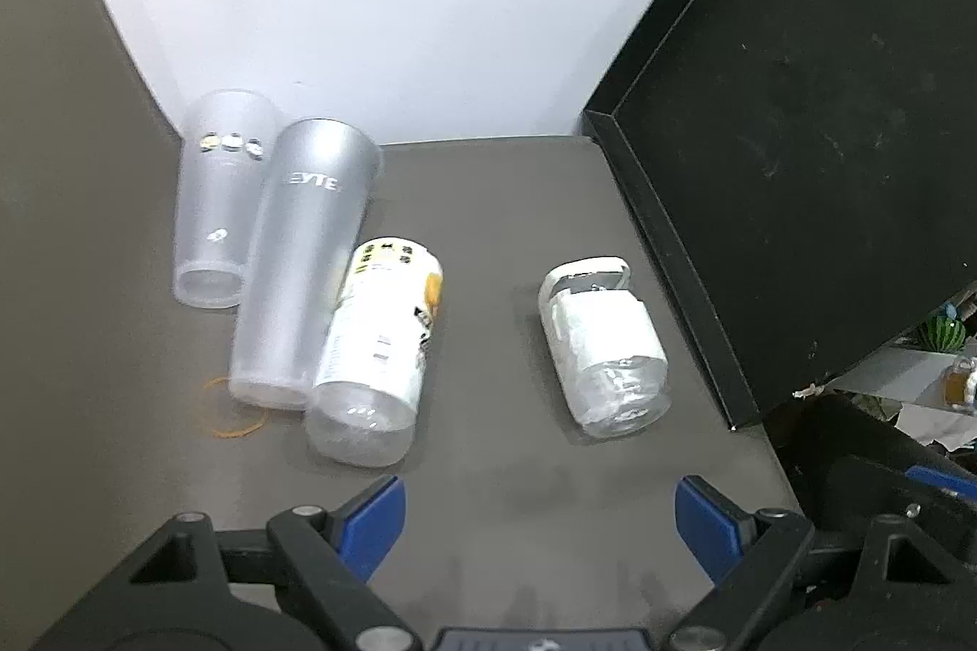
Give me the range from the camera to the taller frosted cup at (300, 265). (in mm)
283 mm or so.
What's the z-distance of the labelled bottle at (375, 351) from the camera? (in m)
Depth: 0.273 m.
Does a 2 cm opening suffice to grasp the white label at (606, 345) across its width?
Nope.
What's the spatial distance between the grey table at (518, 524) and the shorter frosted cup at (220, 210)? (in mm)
Approximately 265 mm.
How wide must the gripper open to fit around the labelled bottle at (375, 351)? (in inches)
I'd put it at 2.3 in.
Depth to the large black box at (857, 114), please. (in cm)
About 27.2 cm from the camera.
